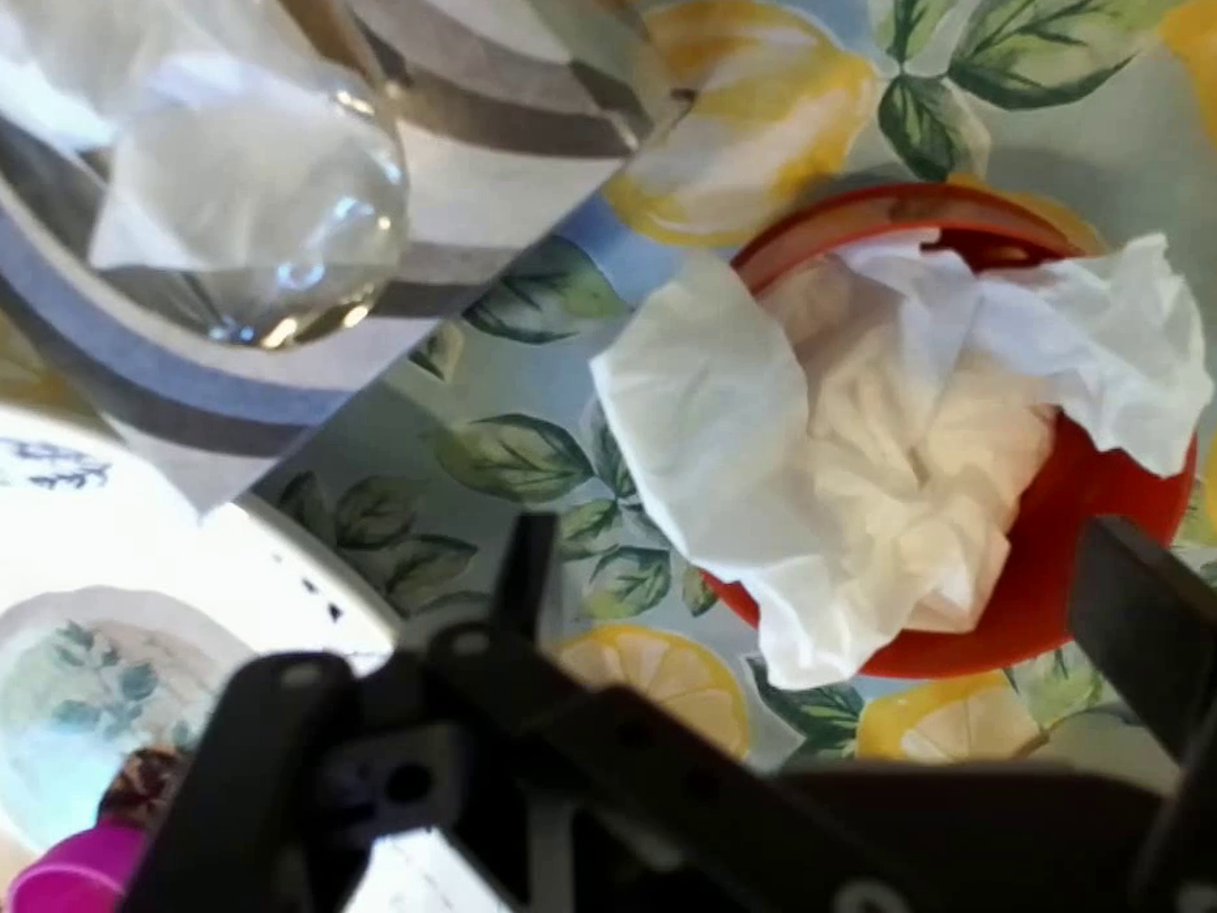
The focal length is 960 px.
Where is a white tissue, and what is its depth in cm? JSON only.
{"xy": [836, 431], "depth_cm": 24.3}
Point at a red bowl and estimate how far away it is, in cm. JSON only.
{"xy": [1090, 483], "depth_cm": 25.0}
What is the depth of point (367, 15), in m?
0.14
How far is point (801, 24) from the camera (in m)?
0.26
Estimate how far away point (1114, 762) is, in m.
0.30
